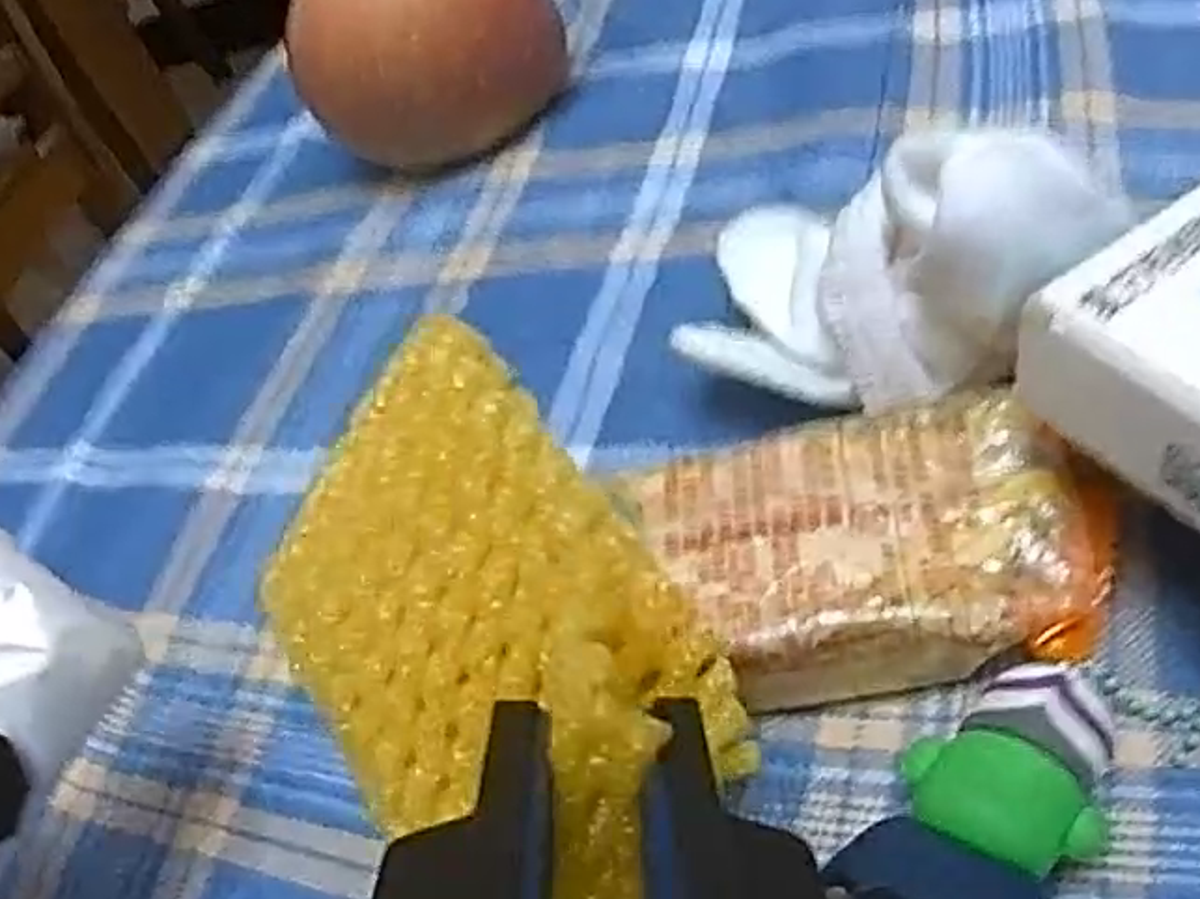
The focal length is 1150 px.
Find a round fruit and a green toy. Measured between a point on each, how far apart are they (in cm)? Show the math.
Round fruit: pixel (428, 41), depth ≈ 28.6 cm
Green toy: pixel (1014, 791), depth ≈ 12.8 cm
Difference in the image plane ≈ 17.5 cm
Depth difference = 28.6 - 12.8 = 15.8 cm
Straight-line distance = sqrt(difference in the image plane^2 + depth difference^2) = sqrt(17.5^2 + 15.8^2) = 23.6 cm
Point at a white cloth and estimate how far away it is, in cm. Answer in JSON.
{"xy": [919, 273], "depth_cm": 16.8}
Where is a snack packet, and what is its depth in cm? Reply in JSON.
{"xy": [861, 551], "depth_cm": 16.1}
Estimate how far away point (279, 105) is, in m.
0.409
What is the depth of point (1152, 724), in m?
0.146
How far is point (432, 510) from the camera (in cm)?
14.1
